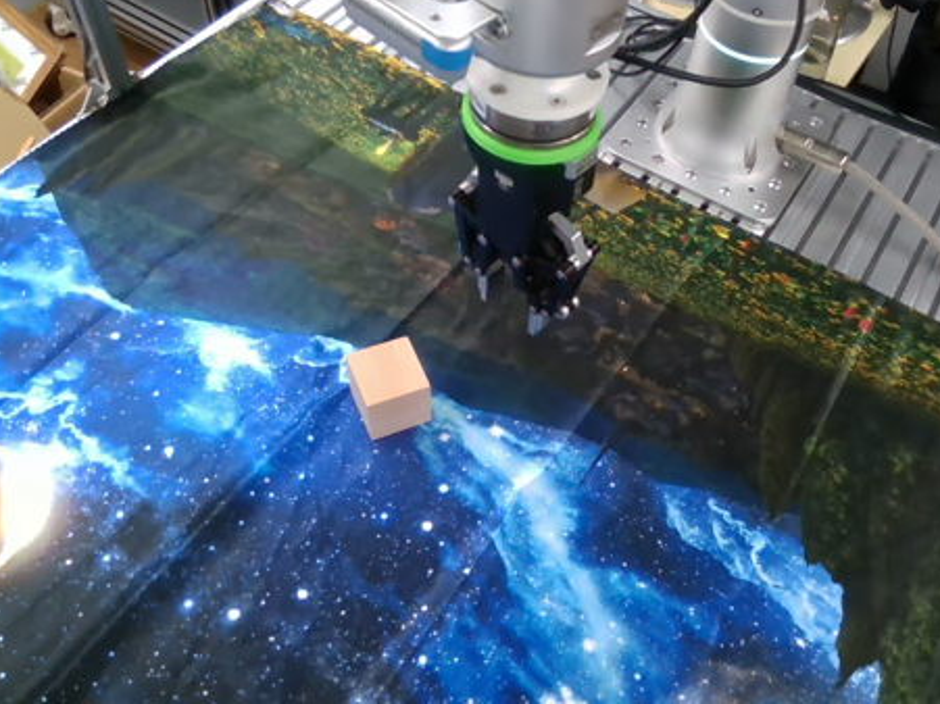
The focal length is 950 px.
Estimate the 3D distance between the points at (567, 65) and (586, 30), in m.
0.02
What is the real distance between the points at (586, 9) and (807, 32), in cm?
58.1
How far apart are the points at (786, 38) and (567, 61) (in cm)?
54.8
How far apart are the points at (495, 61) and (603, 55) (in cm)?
6.2
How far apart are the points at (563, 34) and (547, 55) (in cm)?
1.6
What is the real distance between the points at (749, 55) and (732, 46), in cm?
2.0
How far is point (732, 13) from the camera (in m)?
0.99
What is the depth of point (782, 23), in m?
0.98
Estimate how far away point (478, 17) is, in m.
0.52
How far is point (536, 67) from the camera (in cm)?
52.3
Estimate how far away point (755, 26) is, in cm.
98.5
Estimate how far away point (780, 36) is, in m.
0.99
